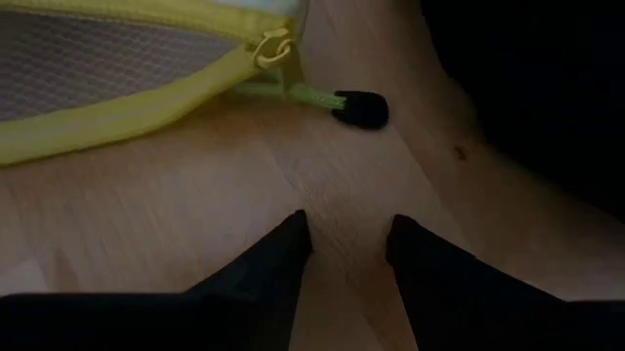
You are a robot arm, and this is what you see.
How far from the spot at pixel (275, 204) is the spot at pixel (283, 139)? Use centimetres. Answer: 2 cm
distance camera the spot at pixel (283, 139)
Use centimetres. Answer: 11 cm
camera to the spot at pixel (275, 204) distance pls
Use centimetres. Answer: 10 cm
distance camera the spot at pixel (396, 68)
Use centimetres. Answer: 11 cm
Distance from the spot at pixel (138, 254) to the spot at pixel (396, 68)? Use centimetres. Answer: 11 cm
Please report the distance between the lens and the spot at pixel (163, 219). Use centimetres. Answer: 10 cm
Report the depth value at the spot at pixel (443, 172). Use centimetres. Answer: 11 cm
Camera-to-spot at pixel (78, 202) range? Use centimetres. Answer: 10 cm
